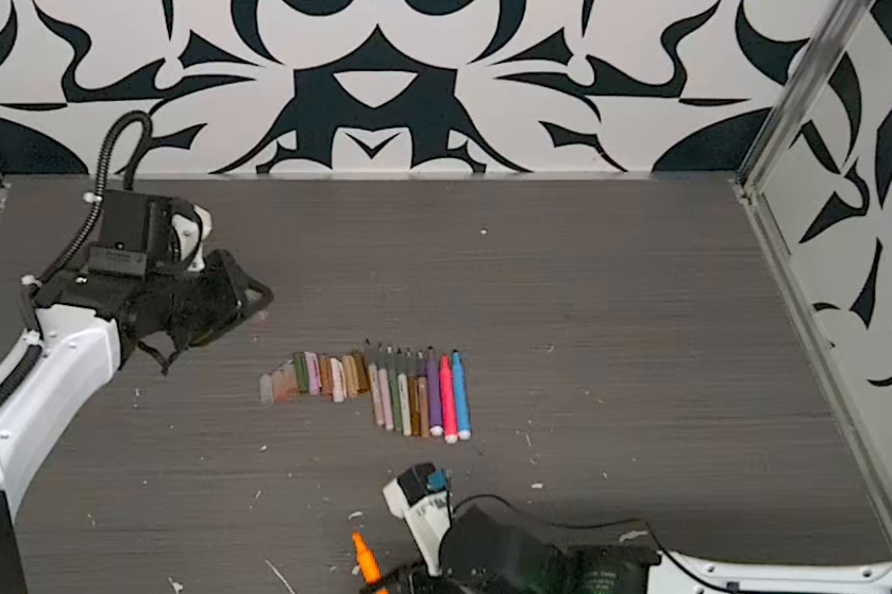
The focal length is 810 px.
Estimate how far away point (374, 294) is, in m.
1.093
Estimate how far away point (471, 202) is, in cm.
126.1
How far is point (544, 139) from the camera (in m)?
1.222
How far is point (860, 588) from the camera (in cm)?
48.5
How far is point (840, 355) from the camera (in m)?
1.082
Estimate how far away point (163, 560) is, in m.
0.871
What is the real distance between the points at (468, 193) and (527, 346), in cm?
31.2
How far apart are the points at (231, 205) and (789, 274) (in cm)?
83.5
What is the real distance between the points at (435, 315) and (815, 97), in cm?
61.9
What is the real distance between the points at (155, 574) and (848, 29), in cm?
107.9
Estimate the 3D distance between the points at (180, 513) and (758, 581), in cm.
59.6
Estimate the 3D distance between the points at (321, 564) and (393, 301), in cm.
36.8
